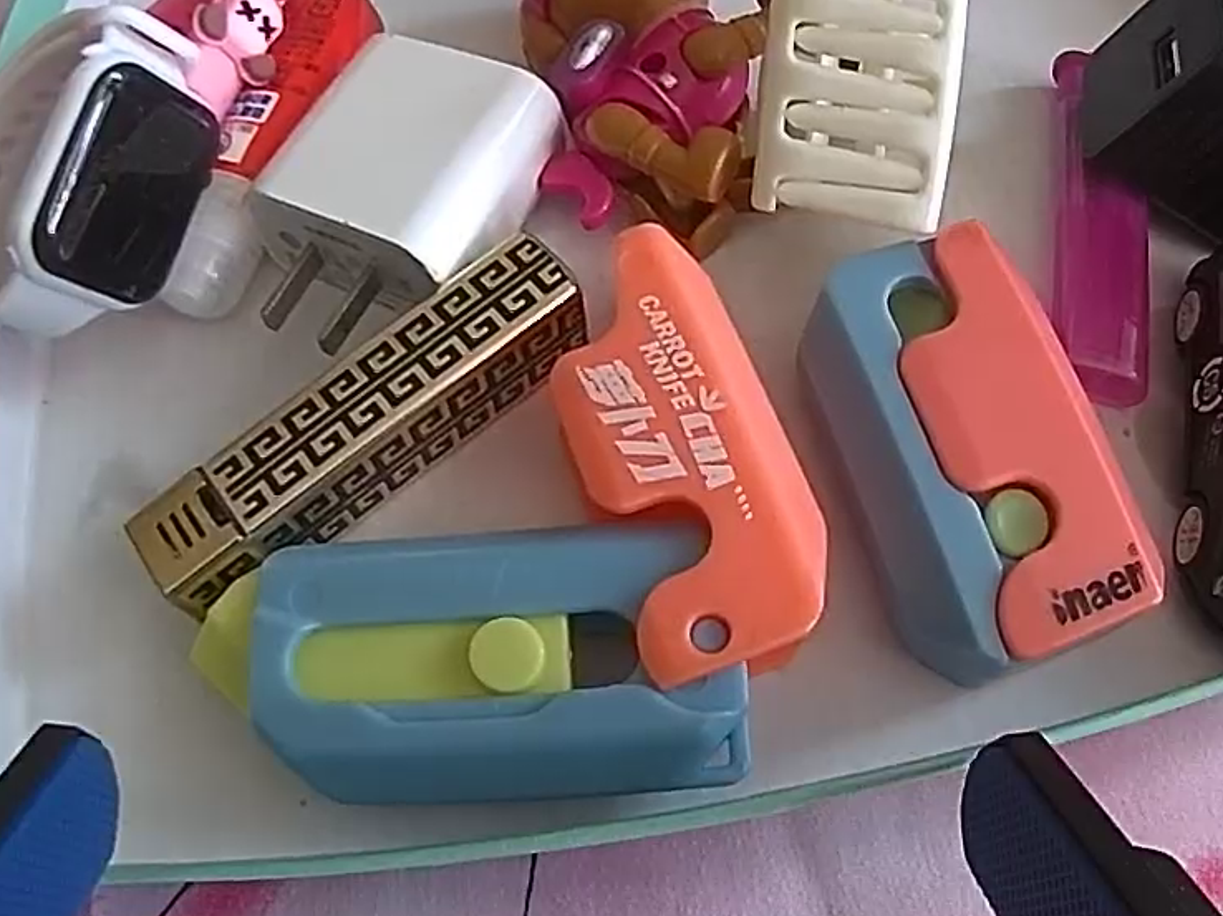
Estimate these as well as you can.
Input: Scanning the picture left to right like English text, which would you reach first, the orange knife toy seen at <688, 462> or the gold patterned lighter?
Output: The gold patterned lighter.
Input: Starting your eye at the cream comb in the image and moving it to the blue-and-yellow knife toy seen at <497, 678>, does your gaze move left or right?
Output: Left.
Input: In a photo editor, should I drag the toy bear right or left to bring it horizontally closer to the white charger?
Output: Left.
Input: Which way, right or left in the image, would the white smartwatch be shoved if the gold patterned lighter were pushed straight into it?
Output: Left.
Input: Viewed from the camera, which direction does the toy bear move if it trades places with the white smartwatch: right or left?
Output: Left.
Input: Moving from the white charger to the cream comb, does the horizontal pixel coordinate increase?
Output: Yes.
